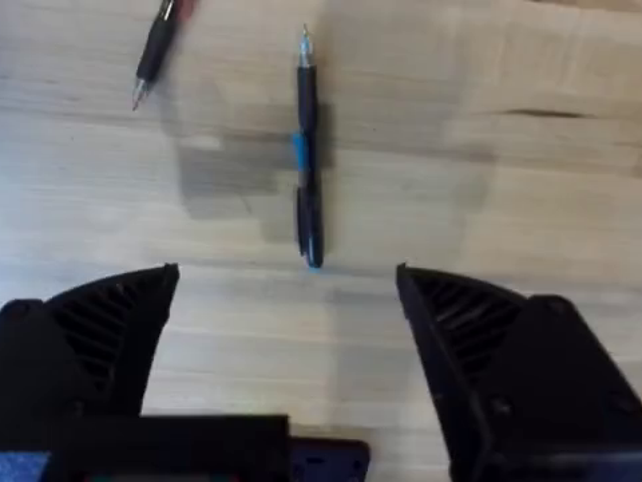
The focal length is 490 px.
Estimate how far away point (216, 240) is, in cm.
32.4
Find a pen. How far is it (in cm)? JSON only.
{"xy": [310, 225], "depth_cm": 31.2}
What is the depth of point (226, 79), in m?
0.280
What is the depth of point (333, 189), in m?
0.311
